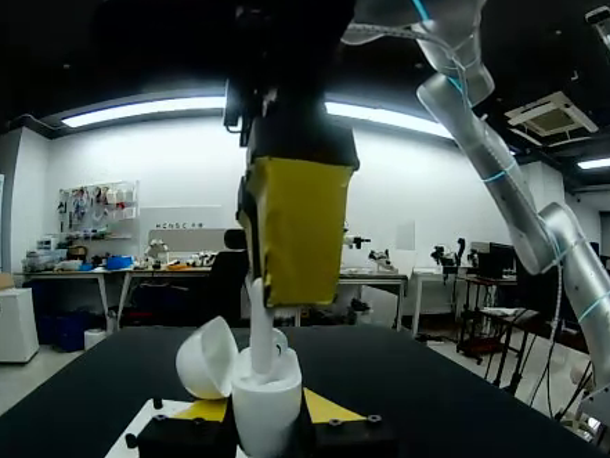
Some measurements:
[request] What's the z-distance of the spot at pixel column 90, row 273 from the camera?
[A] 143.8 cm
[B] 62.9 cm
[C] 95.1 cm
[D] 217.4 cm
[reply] [D] 217.4 cm
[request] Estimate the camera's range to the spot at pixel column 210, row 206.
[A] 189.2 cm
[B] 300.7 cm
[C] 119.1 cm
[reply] [B] 300.7 cm
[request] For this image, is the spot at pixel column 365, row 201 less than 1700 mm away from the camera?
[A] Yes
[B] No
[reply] [B] No
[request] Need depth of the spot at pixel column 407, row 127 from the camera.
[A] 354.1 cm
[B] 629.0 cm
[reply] [A] 354.1 cm
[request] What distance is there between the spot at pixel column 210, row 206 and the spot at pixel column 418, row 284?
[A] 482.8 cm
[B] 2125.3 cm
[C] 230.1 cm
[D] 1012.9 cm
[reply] [C] 230.1 cm
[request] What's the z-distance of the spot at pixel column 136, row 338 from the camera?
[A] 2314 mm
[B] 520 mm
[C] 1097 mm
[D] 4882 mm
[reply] [B] 520 mm
